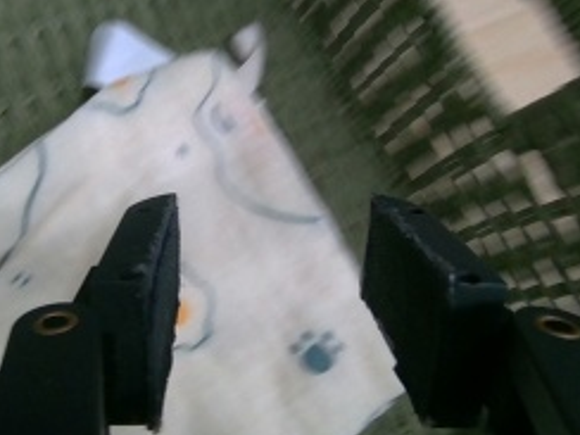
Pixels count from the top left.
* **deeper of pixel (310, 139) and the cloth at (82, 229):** pixel (310, 139)
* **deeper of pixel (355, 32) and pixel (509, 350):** pixel (355, 32)
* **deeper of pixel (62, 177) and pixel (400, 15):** pixel (400, 15)
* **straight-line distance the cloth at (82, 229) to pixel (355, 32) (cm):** 13.3
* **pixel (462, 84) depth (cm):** 18.2
